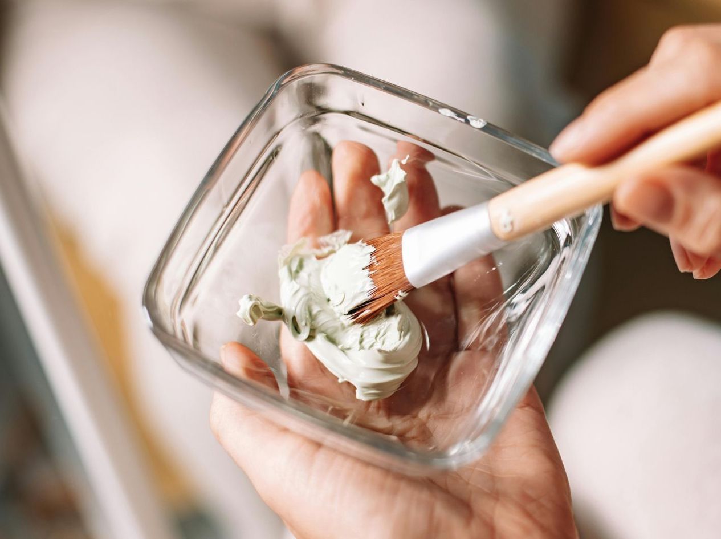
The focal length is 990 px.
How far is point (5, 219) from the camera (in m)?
0.380
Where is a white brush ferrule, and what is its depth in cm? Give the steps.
Pixel: (447, 244)
Edges: (403, 266), (490, 222)
Size in the image = √((490 − 403)² + (266 − 222)²) = 97 px
Physical size ≈ 2.9 cm
Distance = focal length × physical size / size in the image = 990 × 2.9 / 97 = 29.6 cm
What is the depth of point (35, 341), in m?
0.405
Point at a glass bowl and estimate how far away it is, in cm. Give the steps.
Pixel: (255, 238)
Edges: (198, 191), (547, 350)
Size in the image = √((547 − 198)² + (350 − 191)²) = 384 px
Physical size ≈ 12.5 cm
Distance = focal length × physical size / size in the image = 990 × 12.5 / 384 = 32.2 cm
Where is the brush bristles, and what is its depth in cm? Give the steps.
Pixel: (383, 277)
Edges: (369, 321), (396, 232)
Size in the image = √((396 − 369)² + (321 − 232)²) = 93 px
Physical size ≈ 2.9 cm
Distance = focal length × physical size / size in the image = 990 × 2.9 / 93 = 30.9 cm
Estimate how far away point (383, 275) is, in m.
0.310
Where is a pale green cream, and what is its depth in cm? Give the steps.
Pixel: (333, 301)
Edges: (305, 240), (385, 396)
Size in the image = √((385 − 305)² + (396 − 240)²) = 175 px
Physical size ≈ 5.6 cm
Distance = focal length × physical size / size in the image = 990 × 5.6 / 175 = 31.7 cm
